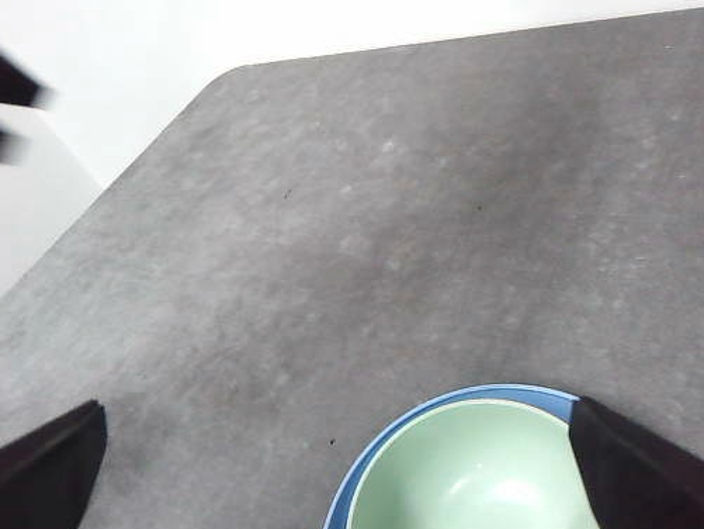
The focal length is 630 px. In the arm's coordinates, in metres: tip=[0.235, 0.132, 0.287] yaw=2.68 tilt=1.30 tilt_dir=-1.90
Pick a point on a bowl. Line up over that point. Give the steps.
Bowl: pixel (481, 508)
Where the gripper would land: below the picture
Error right in the picture ≈ -0.029 m
Error up in the picture ≈ 0.125 m
Picture right, in the arm's axes = (cos(yaw), sin(yaw)) = (cos(2.68), sin(2.68)) = (-0.895, 0.445)
Picture up, in the arm's axes = (-sin(yaw), cos(yaw)) = (-0.445, -0.895)
Move = error right × picture right + error up × picture up = -0.029 × (-0.895, 0.445) + 0.125 × (-0.445, -0.895) = (-0.030, -0.125) m
New position = tip + move = (0.235, 0.132) + (-0.030, -0.125) = (0.205, 0.007) m
Distance to move = √((-0.030)² + (-0.125)²) = 0.129 m
Lined up already (within 0.02 m)? 0.129 ≥ 0.02, so no
